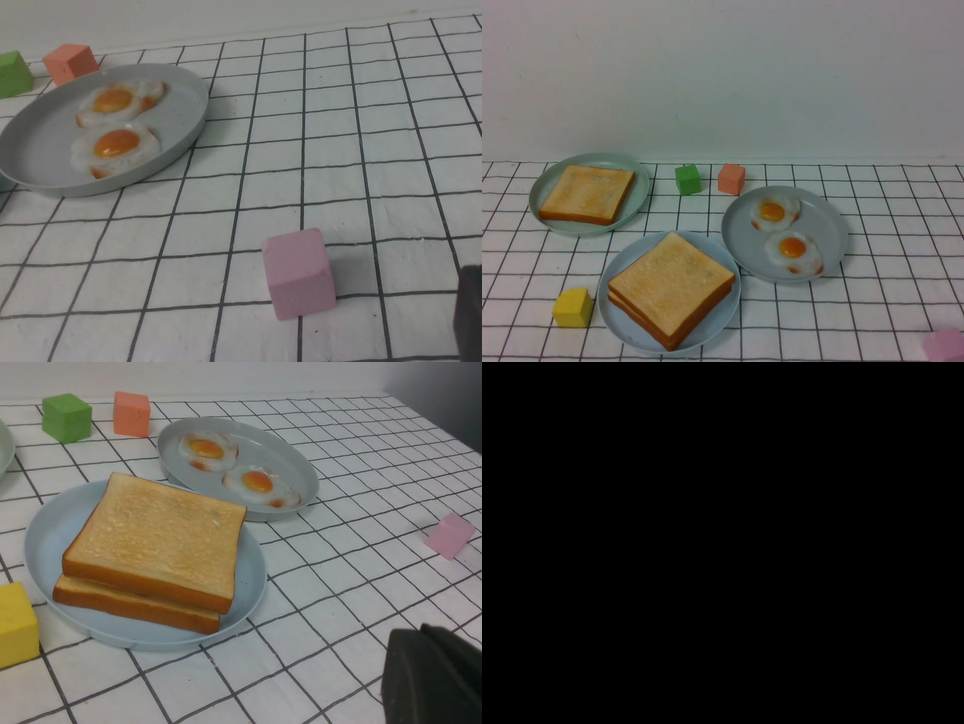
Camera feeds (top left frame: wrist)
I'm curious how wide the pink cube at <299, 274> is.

approx. 3.4 centimeters

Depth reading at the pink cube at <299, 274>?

approx. 24.1 centimeters

